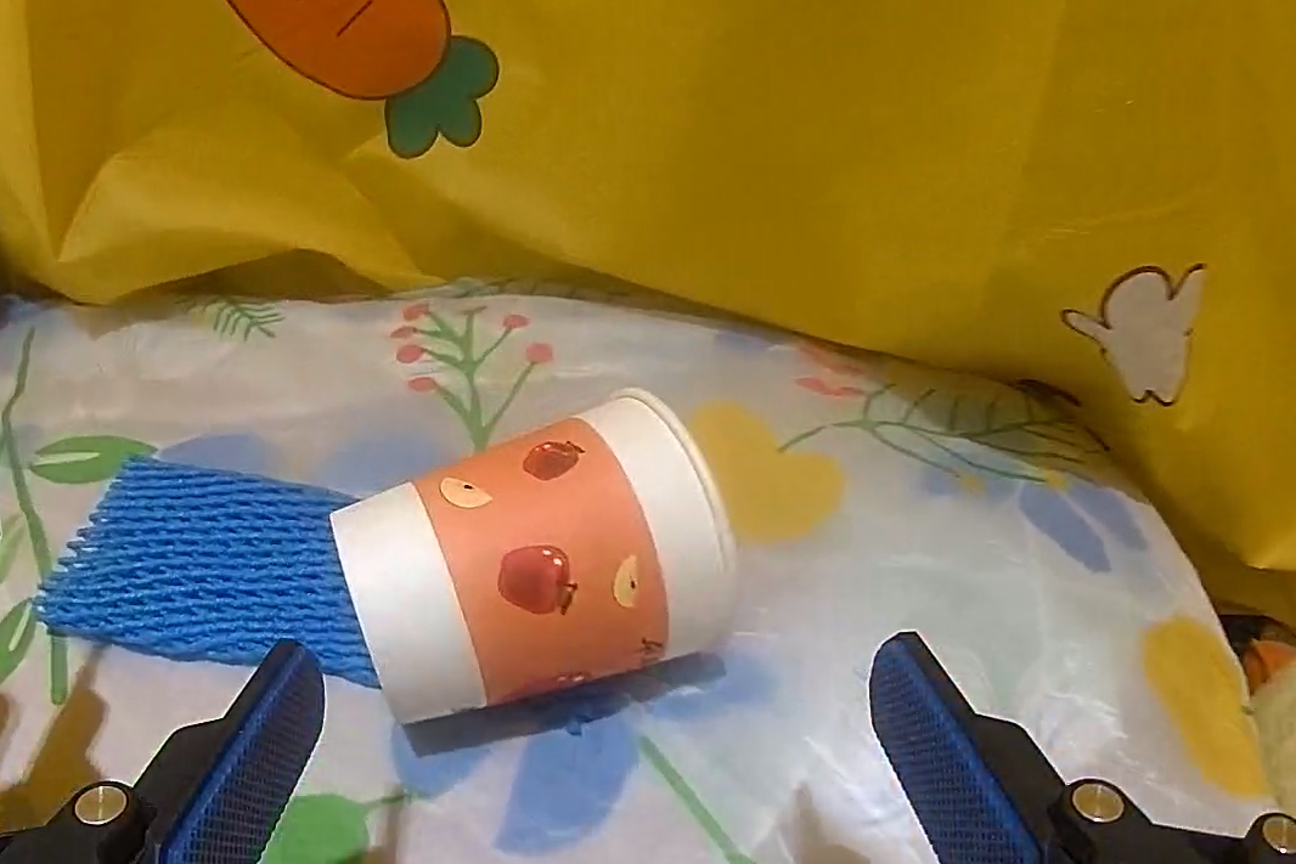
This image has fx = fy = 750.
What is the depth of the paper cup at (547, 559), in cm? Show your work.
Real size ≈ 8.0 cm
Edges: (362, 624), (720, 500)
Size in pixels = sqrt((720 - 362)^2 + (624 - 500)^2) = 379 px
Distance from the camera = focal length * real size / size in pixels = 750 * 8.0 / 379 = 15.8 cm
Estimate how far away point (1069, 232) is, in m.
0.188
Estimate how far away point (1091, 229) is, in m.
0.184
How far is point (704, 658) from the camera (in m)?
0.198
